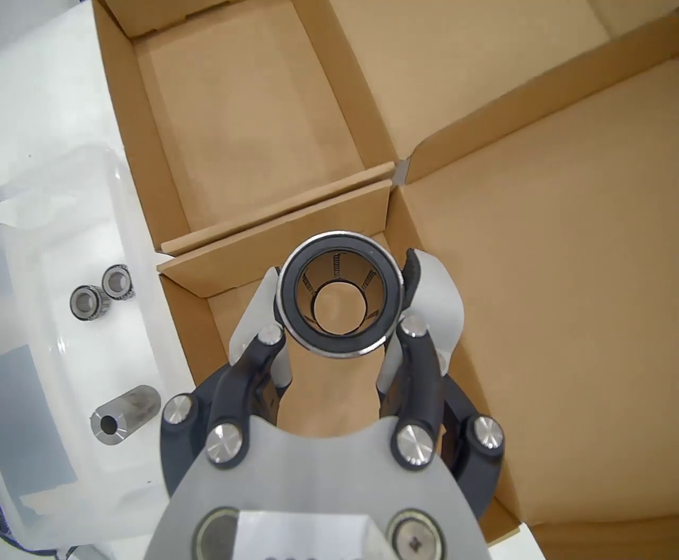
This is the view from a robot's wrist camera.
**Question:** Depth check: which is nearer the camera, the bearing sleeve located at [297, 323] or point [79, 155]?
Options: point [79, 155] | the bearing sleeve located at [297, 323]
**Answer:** the bearing sleeve located at [297, 323]

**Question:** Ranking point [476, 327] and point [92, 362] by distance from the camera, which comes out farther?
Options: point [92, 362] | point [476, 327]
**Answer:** point [92, 362]

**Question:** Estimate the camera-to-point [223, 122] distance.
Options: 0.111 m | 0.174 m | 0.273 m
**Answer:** 0.273 m

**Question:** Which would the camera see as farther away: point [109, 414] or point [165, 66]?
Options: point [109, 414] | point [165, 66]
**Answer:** point [165, 66]

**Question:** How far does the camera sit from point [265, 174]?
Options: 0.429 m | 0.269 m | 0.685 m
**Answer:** 0.269 m

